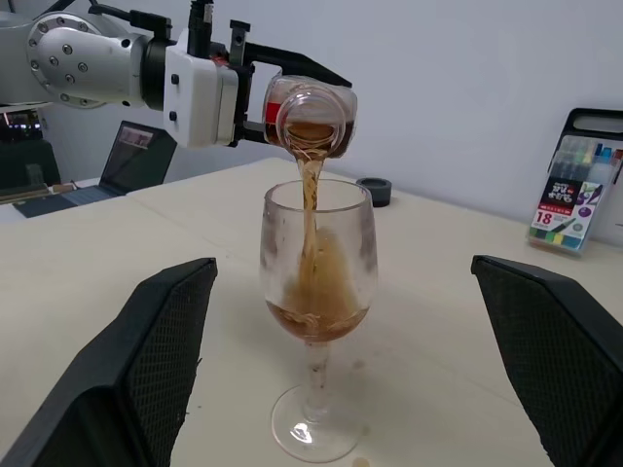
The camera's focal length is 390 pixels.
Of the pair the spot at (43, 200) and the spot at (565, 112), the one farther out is the spot at (43, 200).
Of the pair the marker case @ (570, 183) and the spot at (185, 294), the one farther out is the marker case @ (570, 183).
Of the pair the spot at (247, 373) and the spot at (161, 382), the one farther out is the spot at (247, 373).
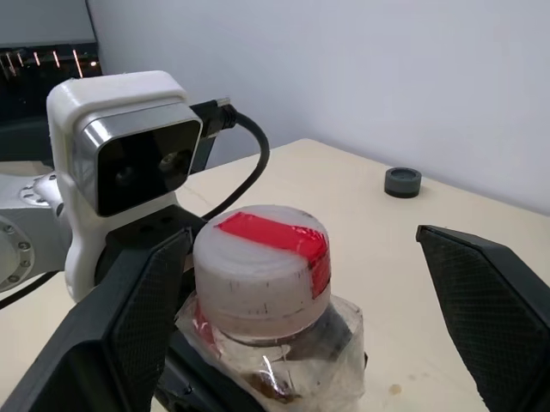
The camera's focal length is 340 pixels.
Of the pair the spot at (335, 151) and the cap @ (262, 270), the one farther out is the spot at (335, 151).
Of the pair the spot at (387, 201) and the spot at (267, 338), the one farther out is the spot at (387, 201).
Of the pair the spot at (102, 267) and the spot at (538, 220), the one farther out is the spot at (538, 220).
